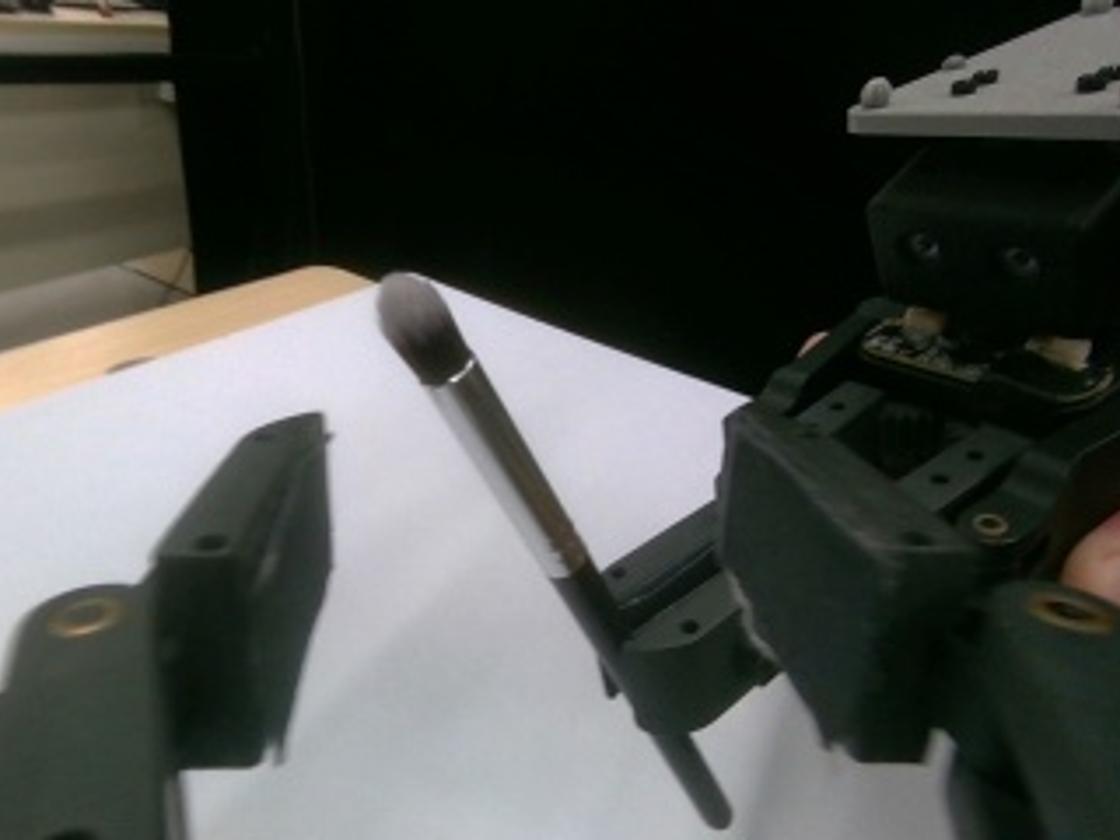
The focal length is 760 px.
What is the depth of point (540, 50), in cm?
106.7
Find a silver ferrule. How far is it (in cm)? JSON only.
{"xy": [467, 400], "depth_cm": 9.3}
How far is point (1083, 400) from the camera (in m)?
0.147
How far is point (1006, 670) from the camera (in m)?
0.060
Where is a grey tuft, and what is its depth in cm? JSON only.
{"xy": [414, 320], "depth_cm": 8.8}
